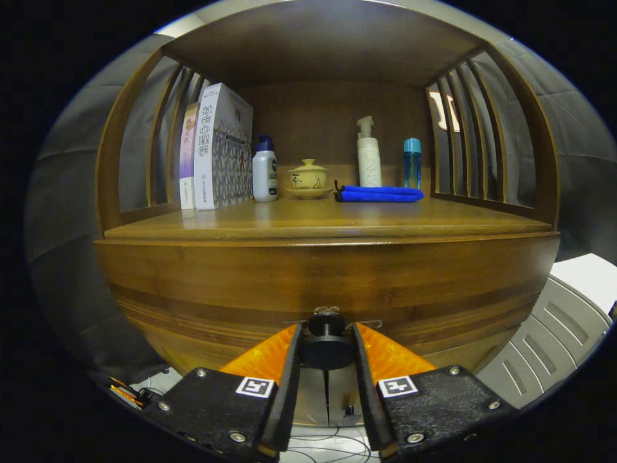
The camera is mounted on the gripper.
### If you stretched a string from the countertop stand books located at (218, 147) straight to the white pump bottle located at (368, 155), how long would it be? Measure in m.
0.268

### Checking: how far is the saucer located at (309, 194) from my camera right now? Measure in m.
0.363

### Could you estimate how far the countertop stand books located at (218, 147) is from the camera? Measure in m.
0.285

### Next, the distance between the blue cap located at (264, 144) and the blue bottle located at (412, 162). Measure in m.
0.277

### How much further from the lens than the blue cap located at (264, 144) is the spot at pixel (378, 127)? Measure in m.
0.081

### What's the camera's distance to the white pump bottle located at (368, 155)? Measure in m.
0.367

